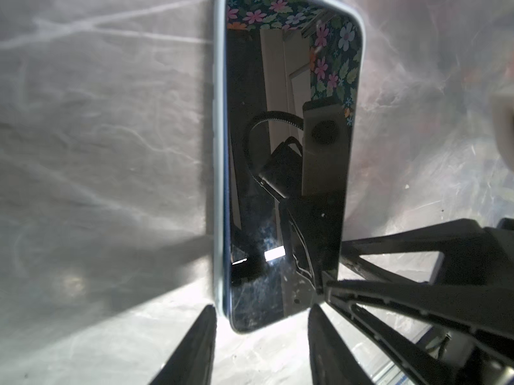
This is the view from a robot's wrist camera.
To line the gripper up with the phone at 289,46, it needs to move 1.4 cm to the right.
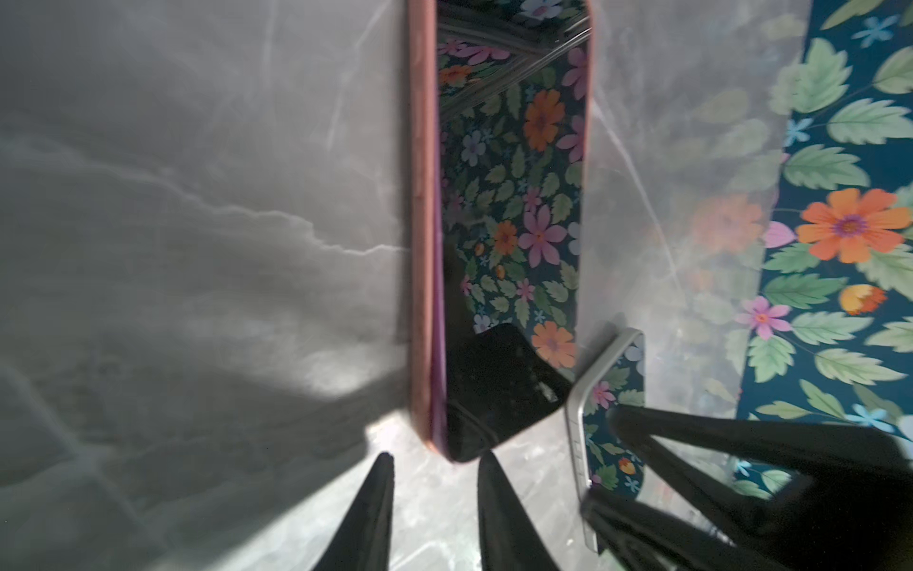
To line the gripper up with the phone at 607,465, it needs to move 10.9 cm to the right.
